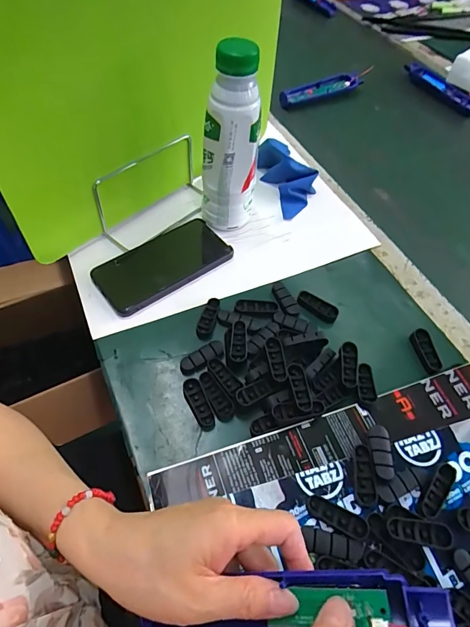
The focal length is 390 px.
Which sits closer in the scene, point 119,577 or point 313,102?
point 119,577

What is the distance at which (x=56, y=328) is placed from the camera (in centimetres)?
113.1

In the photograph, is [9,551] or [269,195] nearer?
[9,551]

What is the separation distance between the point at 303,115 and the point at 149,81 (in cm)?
41.0

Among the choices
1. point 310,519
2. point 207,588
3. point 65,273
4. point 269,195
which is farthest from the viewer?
point 65,273

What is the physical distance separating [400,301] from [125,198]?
0.353 meters

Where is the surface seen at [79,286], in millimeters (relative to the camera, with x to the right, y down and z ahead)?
(-176, -30, 429)

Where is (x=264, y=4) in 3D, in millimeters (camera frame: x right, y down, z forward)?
(31, -330, 411)

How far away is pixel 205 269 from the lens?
1.485 feet

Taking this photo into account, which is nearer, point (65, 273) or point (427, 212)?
point (427, 212)

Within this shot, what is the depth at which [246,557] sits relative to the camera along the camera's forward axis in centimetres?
24.9

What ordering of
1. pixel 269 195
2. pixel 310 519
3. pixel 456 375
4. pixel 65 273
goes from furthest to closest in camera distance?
pixel 65 273 → pixel 269 195 → pixel 456 375 → pixel 310 519

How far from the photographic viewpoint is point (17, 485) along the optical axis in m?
0.260

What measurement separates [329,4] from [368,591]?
1163mm

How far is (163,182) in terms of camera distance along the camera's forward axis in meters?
0.506

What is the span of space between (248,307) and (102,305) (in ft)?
0.533

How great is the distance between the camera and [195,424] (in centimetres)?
35.8

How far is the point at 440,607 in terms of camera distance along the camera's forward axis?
0.678 feet

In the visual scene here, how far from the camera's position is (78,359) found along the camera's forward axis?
1.117 meters

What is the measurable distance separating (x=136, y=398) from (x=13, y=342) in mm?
930

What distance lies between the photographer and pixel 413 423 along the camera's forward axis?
365 millimetres

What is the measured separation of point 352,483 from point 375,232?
0.323m

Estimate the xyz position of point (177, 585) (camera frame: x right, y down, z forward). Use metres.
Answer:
(-0.032, 0.150, 0.214)
